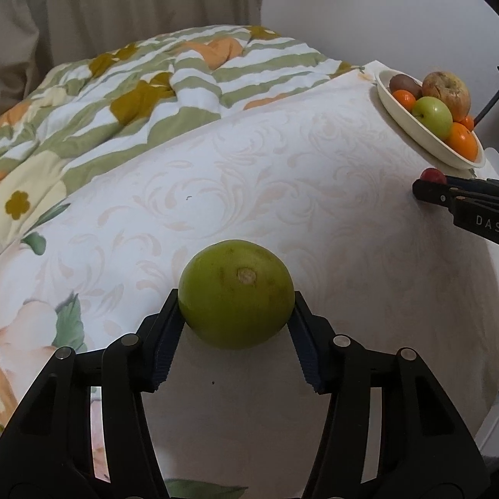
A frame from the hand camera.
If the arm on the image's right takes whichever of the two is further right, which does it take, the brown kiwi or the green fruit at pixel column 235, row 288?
the brown kiwi
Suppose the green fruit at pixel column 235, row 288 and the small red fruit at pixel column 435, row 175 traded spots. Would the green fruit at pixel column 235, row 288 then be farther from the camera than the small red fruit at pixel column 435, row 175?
yes
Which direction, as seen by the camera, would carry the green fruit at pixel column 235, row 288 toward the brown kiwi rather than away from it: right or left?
right
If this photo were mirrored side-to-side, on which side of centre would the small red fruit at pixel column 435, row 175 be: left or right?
left
